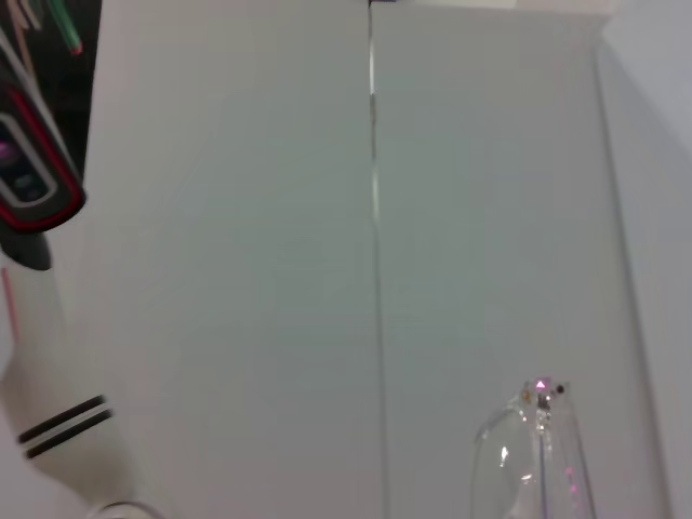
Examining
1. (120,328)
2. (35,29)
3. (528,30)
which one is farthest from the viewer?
(35,29)

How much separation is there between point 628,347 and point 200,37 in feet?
2.36

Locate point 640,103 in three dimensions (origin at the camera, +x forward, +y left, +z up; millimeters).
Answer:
(889, -386, 213)

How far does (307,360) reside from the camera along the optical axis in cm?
79.9

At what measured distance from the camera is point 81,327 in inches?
30.90

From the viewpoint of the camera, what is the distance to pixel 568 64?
0.98 meters

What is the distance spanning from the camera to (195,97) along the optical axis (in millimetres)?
902

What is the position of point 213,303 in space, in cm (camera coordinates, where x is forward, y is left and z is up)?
(80.7, 17.2, -5.2)

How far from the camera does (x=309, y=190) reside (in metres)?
0.87

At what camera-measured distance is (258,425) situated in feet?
2.54

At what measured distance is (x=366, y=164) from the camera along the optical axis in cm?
89.1

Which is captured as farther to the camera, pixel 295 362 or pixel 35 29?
pixel 35 29

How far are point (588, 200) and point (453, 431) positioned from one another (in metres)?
0.37

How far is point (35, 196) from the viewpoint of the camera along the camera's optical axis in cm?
34.1

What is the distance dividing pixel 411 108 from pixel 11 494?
0.69 meters

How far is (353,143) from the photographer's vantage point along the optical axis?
90.0 cm

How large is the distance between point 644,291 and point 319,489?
48.1 centimetres

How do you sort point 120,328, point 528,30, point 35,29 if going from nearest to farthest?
1. point 120,328
2. point 528,30
3. point 35,29

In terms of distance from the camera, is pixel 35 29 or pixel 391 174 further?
pixel 35 29

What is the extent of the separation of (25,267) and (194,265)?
0.37 metres

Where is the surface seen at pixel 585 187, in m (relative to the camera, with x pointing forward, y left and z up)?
(0.909, -0.320, 0.101)

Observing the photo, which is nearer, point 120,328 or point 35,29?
point 120,328

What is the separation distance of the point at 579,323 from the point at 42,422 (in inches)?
24.93
